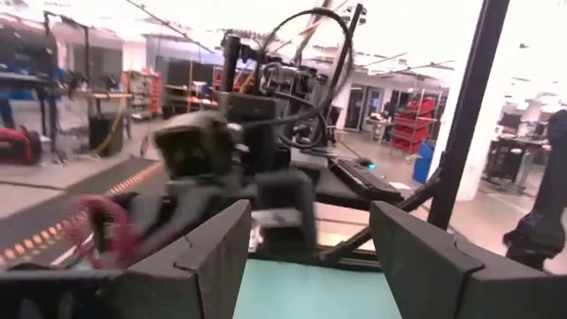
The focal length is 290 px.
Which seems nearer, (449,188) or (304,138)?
(449,188)

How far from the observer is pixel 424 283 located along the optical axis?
73 millimetres

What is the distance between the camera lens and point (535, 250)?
2.147 feet

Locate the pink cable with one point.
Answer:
(96, 232)

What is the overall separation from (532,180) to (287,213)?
5.85 m

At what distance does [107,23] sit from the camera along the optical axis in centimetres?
457.2

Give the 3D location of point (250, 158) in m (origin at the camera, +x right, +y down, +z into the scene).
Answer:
(-0.037, -0.004, 0.299)

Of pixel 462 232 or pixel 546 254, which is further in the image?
pixel 462 232

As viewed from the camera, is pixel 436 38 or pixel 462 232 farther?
pixel 436 38

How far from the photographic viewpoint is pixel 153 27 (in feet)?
15.47

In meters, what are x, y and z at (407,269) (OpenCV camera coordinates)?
(0.034, 0.031, 0.081)

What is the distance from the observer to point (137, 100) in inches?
192.28

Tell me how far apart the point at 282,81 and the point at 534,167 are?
5631 millimetres

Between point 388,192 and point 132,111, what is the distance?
502.6cm

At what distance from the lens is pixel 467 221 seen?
3255 millimetres

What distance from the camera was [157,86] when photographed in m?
4.93

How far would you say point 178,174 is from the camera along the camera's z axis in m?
0.25

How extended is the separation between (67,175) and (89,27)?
2689mm
